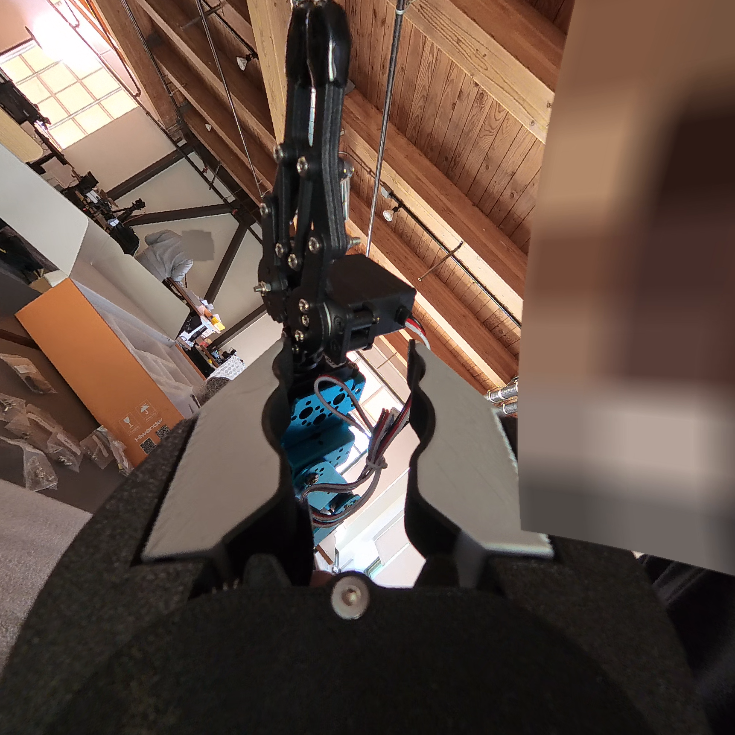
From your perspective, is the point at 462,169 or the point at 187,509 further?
the point at 462,169

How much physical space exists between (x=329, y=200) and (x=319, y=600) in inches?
4.44

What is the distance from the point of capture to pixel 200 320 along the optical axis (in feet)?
15.373

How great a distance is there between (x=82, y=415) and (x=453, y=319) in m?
3.924

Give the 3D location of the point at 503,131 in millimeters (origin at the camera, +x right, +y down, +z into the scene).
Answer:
(903, -1565, 2358)

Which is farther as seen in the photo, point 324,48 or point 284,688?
point 324,48

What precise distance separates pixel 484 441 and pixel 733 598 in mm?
247

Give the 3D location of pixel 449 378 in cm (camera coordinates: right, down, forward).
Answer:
(2.6, 0.4, 10.8)

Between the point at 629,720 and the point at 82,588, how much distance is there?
0.257 ft

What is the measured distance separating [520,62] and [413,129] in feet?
4.486

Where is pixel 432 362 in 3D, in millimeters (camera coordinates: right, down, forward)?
(22, -1, 116)

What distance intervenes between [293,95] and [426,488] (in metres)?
0.123

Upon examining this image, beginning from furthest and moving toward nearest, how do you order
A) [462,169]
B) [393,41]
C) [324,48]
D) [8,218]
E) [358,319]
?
1. [462,169]
2. [393,41]
3. [8,218]
4. [358,319]
5. [324,48]

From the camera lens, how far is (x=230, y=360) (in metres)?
0.786

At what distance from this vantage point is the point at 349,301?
0.133 metres

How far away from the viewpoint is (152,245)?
4081 millimetres

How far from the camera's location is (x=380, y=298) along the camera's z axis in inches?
5.48

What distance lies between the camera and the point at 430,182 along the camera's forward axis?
2.994 meters

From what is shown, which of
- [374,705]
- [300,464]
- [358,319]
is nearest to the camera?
[374,705]

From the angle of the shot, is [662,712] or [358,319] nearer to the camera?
[662,712]

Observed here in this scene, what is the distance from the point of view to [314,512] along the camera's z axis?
0.175 m

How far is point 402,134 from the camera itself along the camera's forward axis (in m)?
3.075

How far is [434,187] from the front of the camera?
9.790ft
